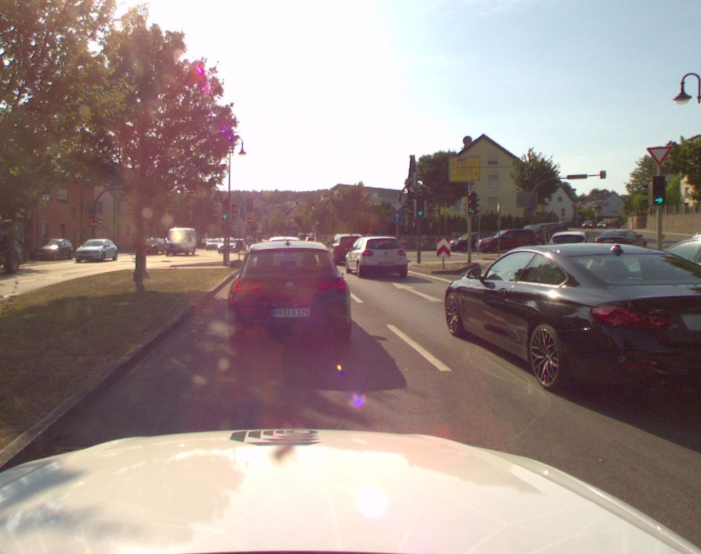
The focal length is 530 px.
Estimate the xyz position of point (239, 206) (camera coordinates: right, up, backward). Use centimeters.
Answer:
(-688, 411, -3108)

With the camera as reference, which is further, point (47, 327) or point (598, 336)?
point (47, 327)

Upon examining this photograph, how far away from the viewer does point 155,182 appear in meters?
14.4

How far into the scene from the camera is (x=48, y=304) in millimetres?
10692

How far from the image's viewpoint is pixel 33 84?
4.42 metres

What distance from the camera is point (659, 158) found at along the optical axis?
75.0 ft

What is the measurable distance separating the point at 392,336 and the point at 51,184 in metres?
30.5

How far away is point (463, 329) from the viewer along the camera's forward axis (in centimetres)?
814

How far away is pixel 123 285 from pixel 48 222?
33.3m

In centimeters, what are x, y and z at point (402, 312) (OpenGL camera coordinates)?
(87, -64, -1056)

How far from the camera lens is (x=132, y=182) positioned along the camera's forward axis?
1415 cm

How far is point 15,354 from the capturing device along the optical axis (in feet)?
18.8

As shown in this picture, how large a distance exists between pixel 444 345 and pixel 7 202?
29.7 meters

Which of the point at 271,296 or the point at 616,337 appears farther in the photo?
the point at 271,296

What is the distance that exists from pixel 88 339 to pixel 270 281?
2540 millimetres

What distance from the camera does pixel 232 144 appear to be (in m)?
15.0

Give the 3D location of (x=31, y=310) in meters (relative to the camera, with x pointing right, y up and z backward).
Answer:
(-6.14, -0.66, -9.48)

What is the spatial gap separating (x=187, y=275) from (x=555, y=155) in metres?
48.5

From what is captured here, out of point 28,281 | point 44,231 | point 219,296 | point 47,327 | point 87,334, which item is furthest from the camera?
point 44,231

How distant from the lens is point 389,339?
7.95m

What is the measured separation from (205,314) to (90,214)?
156 ft

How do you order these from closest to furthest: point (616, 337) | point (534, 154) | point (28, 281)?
point (616, 337) < point (28, 281) < point (534, 154)

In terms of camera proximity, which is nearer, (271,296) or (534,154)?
(271,296)
